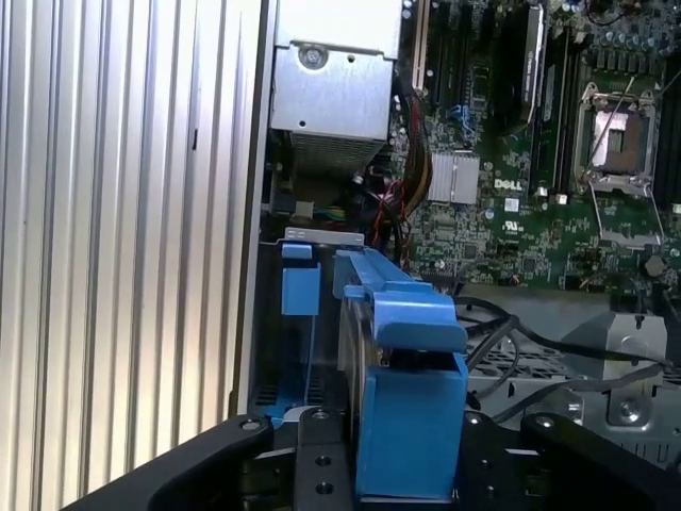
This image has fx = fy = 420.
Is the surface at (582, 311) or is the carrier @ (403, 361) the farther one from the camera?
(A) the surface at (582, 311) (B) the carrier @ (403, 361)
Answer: A
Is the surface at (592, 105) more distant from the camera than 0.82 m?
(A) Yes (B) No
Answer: B
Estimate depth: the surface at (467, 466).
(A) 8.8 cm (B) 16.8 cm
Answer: A
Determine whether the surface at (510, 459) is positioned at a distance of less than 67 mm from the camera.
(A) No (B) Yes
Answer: A
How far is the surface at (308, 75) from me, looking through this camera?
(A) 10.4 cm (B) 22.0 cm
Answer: B
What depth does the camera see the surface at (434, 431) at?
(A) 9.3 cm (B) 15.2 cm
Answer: A
